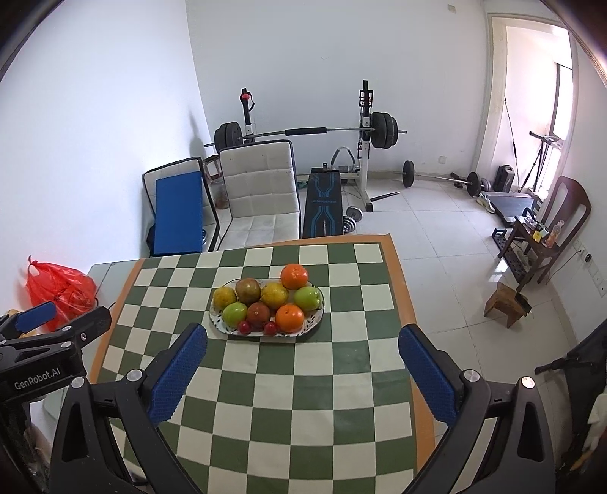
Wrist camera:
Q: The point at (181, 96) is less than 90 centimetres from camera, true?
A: No.
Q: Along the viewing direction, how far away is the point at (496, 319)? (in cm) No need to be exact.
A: Maybe 113 centimetres.
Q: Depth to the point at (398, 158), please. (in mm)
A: Close to 2221 millimetres.
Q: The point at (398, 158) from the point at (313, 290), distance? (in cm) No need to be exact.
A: 230 centimetres or so.
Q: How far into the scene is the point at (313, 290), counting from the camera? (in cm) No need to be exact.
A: 52 centimetres, roughly.
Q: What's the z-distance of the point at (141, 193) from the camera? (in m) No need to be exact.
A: Maybe 1.12 metres.
